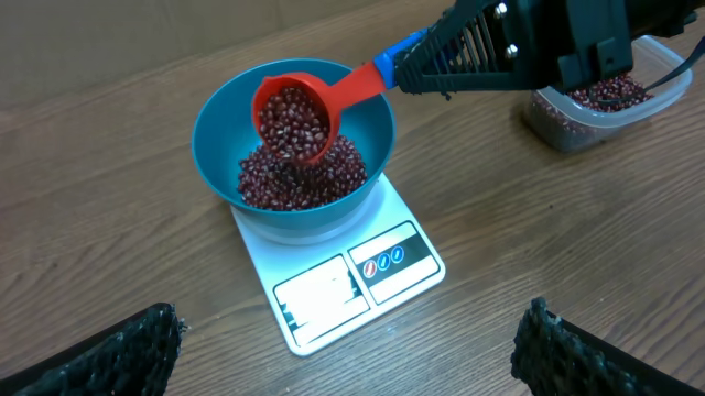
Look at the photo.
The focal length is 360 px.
Which of pixel x=521, y=128 or pixel x=23, y=253 is the shorter distance from the camera?
pixel x=23, y=253
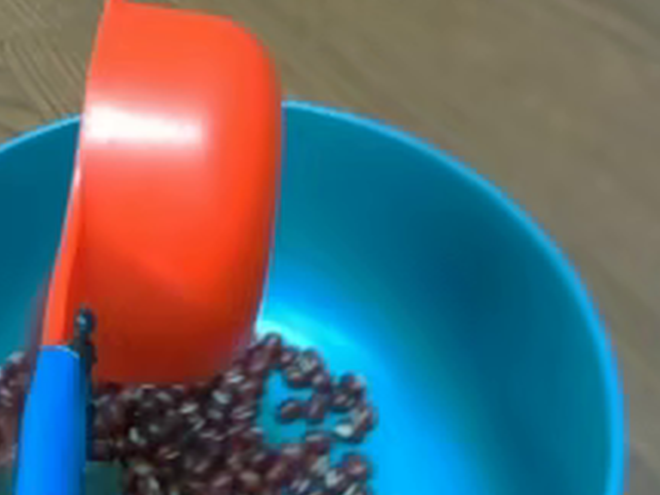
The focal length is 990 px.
Which of pixel x=56, y=132 or pixel x=126, y=328 is the shorter distance from the camera?
pixel x=126, y=328
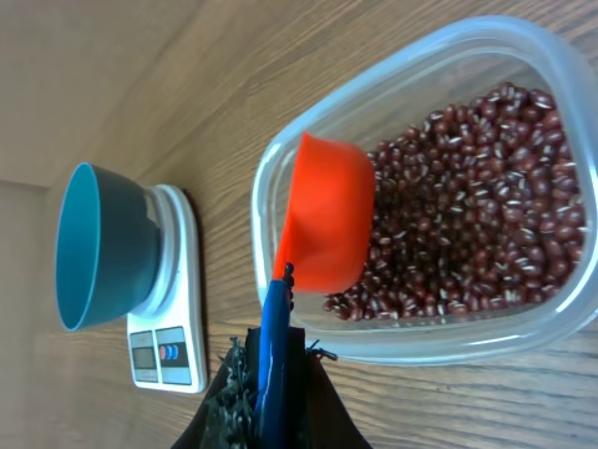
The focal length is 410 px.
Which of pixel x=229, y=230 or pixel x=568, y=207 is the shorter distance from the camera?
pixel x=568, y=207
